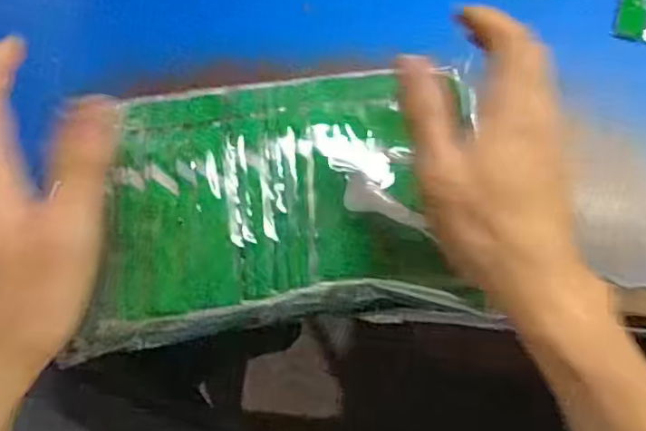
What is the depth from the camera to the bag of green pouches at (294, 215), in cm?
35.0
